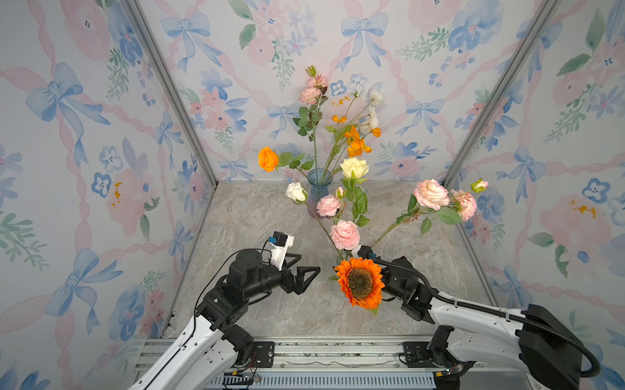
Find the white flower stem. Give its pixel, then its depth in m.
(368, 116), 0.885 m
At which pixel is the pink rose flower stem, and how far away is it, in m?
(308, 115), 0.878 m
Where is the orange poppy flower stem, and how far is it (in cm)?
(353, 145), 83.1 cm
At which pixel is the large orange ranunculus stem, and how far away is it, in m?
(269, 159), 0.719 m
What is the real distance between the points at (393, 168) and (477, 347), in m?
0.822
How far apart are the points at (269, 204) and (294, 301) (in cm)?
46.7
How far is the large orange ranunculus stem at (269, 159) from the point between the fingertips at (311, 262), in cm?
32.3
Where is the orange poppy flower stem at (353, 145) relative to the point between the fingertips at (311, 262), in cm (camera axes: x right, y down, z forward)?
14.0, -36.7, 14.6
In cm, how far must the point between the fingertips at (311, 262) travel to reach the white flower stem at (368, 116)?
56.3
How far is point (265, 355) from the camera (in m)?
0.747
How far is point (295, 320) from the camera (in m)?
0.825
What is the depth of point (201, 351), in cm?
48.3
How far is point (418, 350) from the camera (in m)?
0.760
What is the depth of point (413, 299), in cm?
62.7
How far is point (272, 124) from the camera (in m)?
1.025
